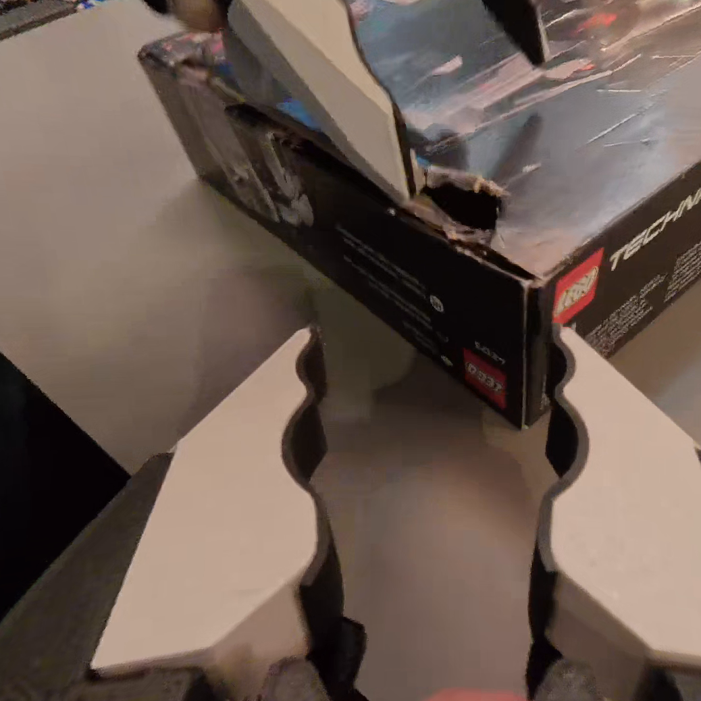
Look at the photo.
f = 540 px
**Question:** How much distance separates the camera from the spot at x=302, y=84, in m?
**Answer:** 0.152

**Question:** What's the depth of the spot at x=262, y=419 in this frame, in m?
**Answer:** 0.100

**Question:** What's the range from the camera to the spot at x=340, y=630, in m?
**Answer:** 0.152

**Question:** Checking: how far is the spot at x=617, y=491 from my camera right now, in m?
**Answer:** 0.076

